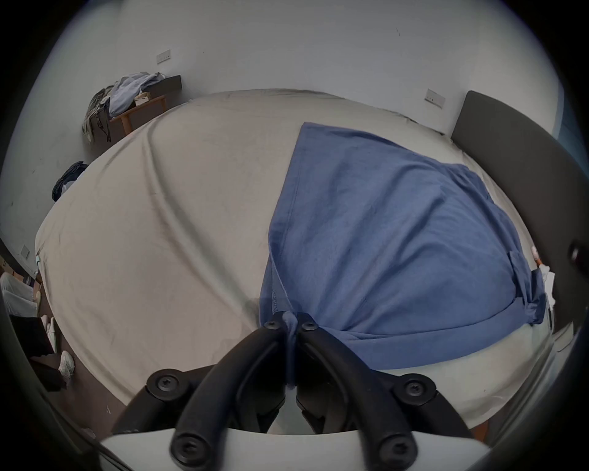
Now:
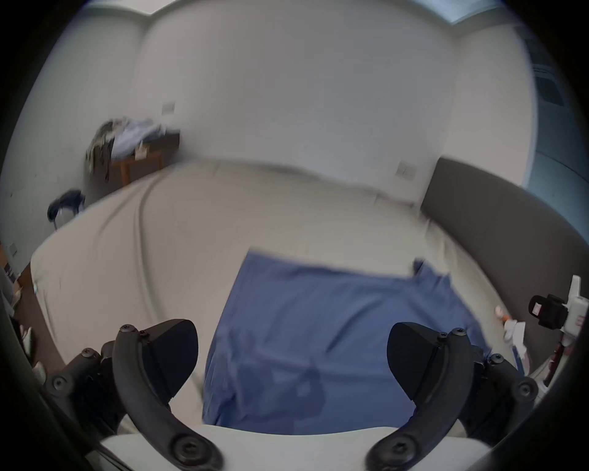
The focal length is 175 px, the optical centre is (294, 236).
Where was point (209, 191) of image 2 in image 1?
[227, 109]
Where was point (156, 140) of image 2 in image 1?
[156, 84]
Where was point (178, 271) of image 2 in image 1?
[204, 169]
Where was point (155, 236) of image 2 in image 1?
[170, 149]
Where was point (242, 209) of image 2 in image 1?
[270, 116]
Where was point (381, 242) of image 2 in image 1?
[425, 154]
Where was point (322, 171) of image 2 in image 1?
[346, 93]
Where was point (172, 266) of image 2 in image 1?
[195, 166]
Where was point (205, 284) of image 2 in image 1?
[244, 174]
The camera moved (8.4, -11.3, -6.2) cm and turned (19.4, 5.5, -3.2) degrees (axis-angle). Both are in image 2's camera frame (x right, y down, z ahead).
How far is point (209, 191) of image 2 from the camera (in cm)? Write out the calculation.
Same point in image 1: (227, 109)
Lens distortion: too large to triangulate
Depth: about 72.1 cm
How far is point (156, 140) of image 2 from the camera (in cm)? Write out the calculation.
Same point in image 1: (156, 84)
Lens distortion: too large to triangulate
Depth: about 90.5 cm
